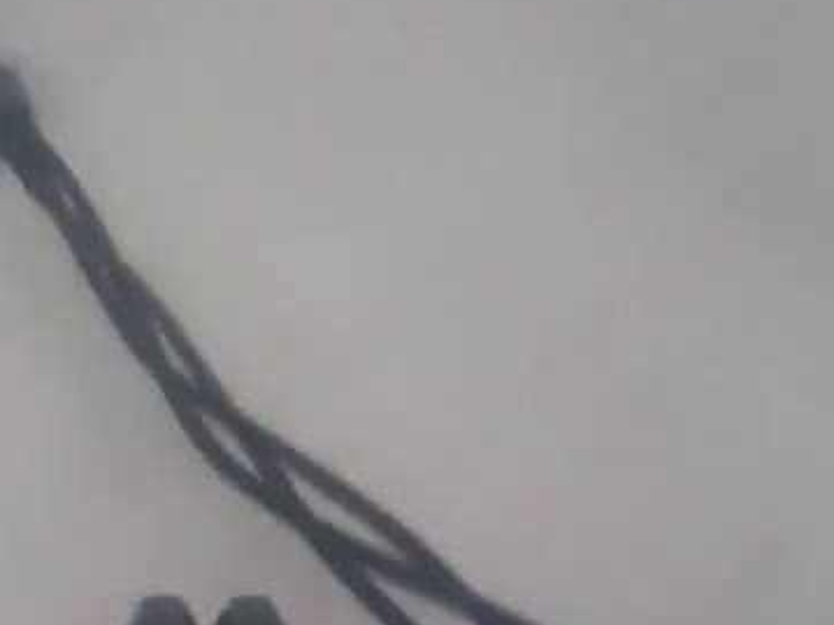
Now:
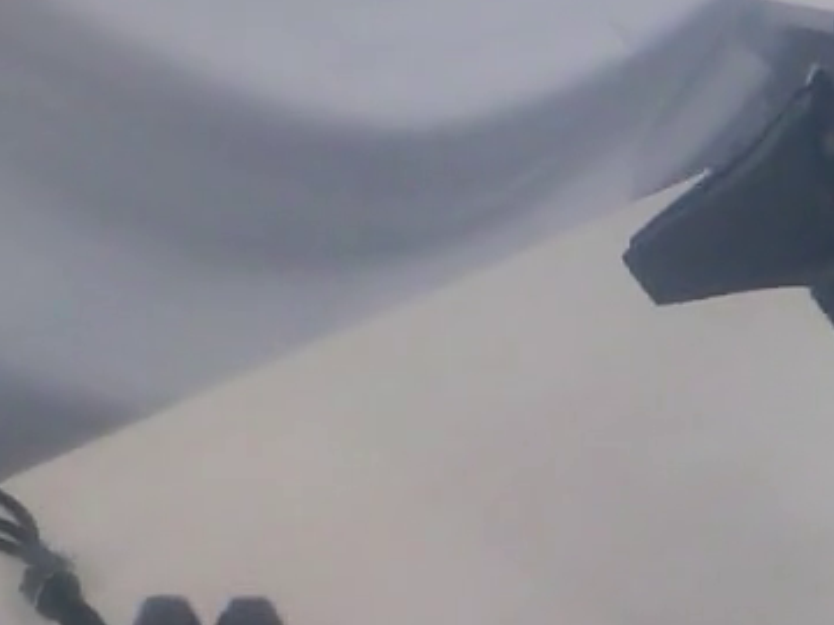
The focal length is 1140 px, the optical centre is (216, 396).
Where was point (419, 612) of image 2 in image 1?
[475, 137]
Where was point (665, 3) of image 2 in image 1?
out of view
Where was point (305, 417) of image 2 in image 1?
out of view
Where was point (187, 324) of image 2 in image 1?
out of view
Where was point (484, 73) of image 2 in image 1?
out of view
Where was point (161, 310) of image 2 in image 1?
out of view
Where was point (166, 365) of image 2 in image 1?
out of view
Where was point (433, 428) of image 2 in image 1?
out of view
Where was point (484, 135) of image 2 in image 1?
out of view
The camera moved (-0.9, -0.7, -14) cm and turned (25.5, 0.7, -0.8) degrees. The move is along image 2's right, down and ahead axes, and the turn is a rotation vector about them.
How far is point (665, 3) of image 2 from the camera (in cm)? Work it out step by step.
Same point in image 1: out of view, so can't triangulate
Depth ~ 94.0 cm
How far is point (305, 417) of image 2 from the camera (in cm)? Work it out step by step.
Same point in image 1: out of view, so can't triangulate
Depth ~ 75.2 cm
